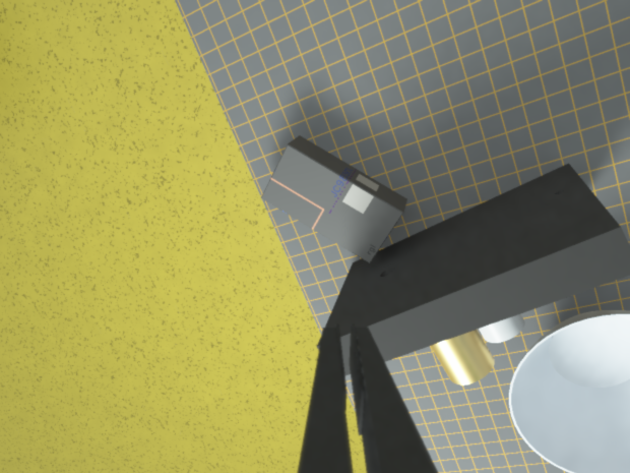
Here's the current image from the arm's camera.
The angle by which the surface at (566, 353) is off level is 0°.
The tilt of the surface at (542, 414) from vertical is 29°.
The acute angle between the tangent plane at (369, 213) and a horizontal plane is 0°.
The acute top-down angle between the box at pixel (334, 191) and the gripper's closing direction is 28°.
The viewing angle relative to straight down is 26°.
